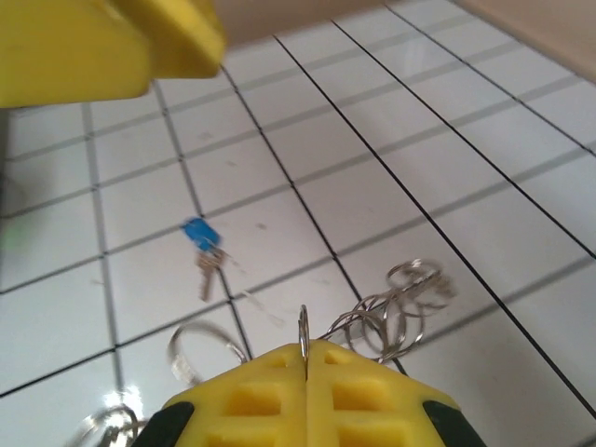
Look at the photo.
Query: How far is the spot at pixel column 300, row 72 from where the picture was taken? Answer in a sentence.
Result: The depth is 0.517 metres.
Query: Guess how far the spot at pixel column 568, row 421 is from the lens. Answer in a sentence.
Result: It's about 0.244 metres away.
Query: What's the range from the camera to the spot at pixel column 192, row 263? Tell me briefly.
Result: Estimated at 0.342 metres.
